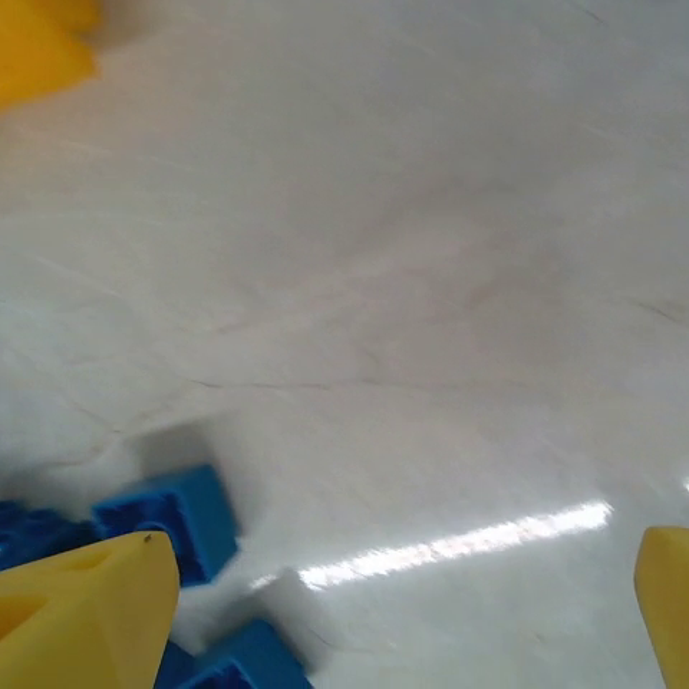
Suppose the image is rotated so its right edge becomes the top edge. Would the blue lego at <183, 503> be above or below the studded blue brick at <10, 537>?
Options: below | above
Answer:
above
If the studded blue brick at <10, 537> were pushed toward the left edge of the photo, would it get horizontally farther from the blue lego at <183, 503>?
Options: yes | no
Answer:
yes
